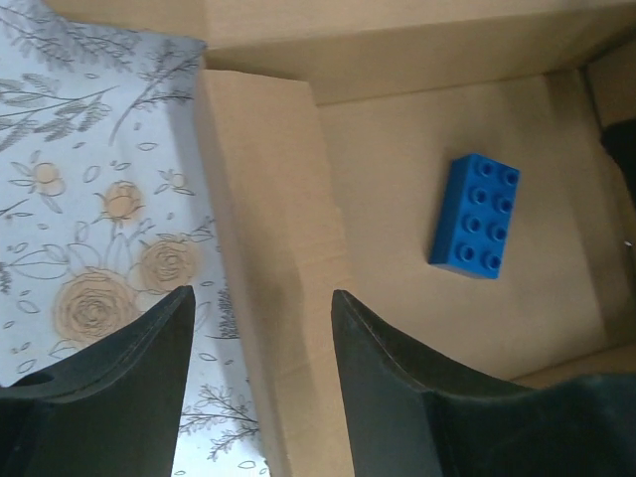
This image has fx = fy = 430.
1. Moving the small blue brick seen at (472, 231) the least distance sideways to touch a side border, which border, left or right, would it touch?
right
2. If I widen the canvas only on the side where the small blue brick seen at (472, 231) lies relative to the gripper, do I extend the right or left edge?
right
